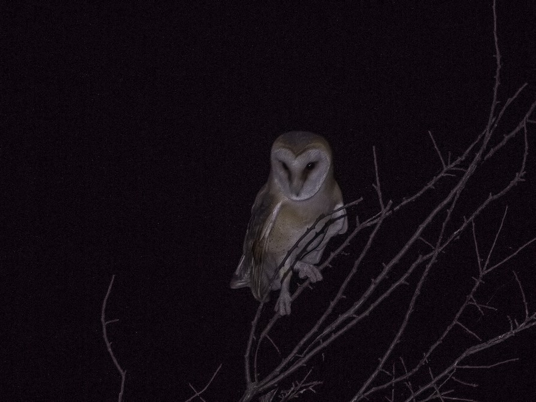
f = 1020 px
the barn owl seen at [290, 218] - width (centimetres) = 16
